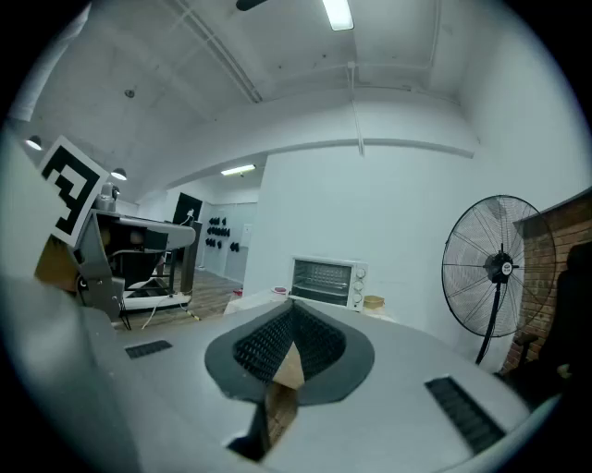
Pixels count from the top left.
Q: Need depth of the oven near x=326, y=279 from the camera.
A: 91.1 centimetres
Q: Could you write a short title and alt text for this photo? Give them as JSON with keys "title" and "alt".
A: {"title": "A Gripper's View of the Workshop", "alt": "Fisheye view past a gripper with dark, textured fingers, showing a white countertop oven against a pale wall, a large pedestal fan on the right and a black and white marker on the left."}
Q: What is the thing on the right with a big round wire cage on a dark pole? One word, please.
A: Fan
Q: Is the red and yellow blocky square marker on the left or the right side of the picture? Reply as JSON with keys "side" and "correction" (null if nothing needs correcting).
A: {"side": "left", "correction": "The marker is black and white, not red and yellow."}
